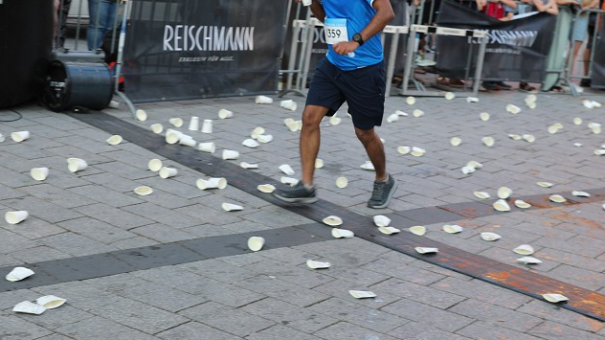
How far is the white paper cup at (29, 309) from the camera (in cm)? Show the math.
Endpoints: (14, 306), (46, 309)
Actual size ≈ 13.2 cm
Apparent size = √((46 − 14)² + (309 − 306)²) = 32 px
Focal length ≈ 950 px
Depth = focal length × actual size ÷ apparent size = 950 × 13.2 ÷ 32 = 391.9 cm
